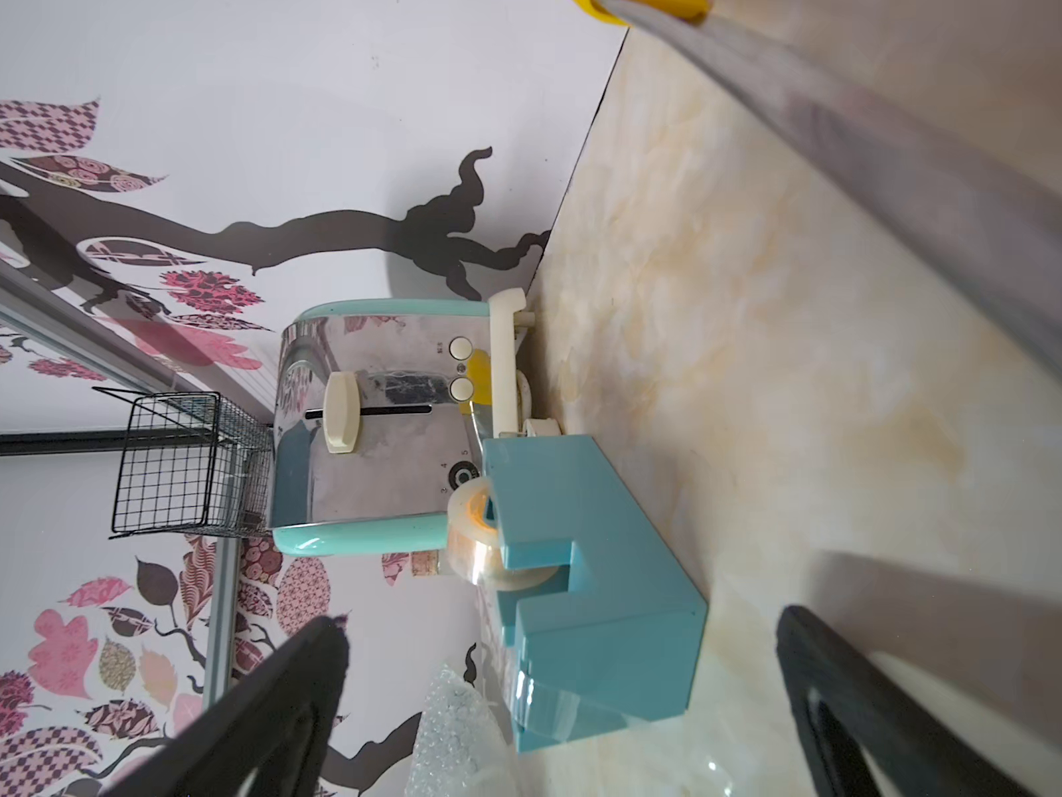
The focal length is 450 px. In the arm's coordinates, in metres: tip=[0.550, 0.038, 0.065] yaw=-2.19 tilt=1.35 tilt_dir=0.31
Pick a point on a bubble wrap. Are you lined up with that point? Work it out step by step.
Bubble wrap: pixel (463, 756)
Where the gripper would land if lowered vertically: (777, 619)
Offset right in the image ~ -0.325 m
Offset up in the image ~ -0.192 m
Image right, in the arm's axes = (cos(yaw), sin(yaw)) = (cos(-2.19), sin(-2.19)) = (-0.580, -0.814)
Image up, in the arm's axes = (-sin(yaw), cos(yaw)) = (0.814, -0.580)
Move = offset right * image right + offset up * image up = -0.325 * (-0.580, -0.814) + (-0.192) * (0.814, -0.580) = (0.032, 0.376) m
Goal = tip + move = (0.550, 0.038) + (0.032, 0.376) = (0.582, 0.414) m
Length of the move = sqrt(0.032**2 + 0.376**2) = 0.377 m
Lined up (within 0.02 m)? 0.377 >= 0.02, so no
